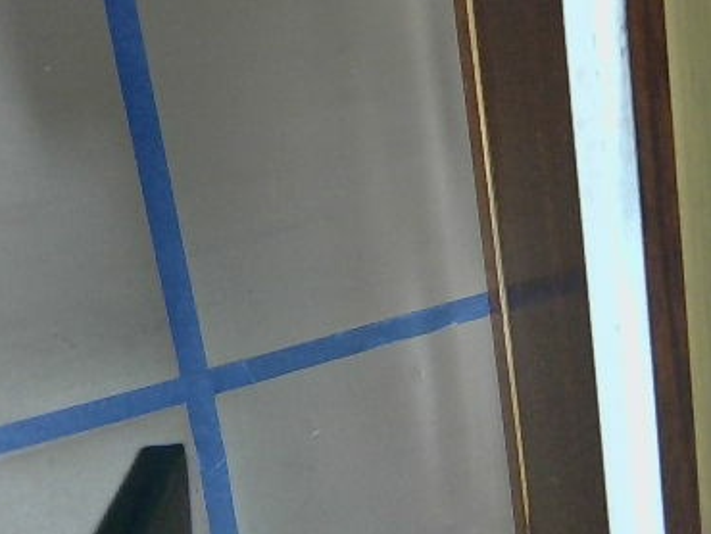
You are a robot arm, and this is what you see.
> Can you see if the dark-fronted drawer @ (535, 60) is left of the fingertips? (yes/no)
no
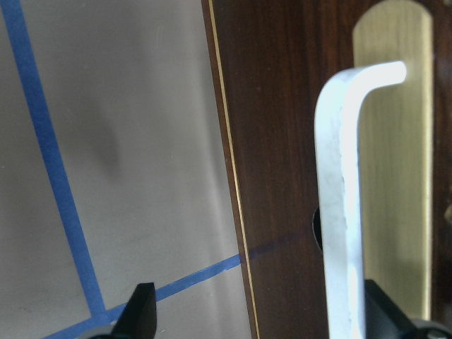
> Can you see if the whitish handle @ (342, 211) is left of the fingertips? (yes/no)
no
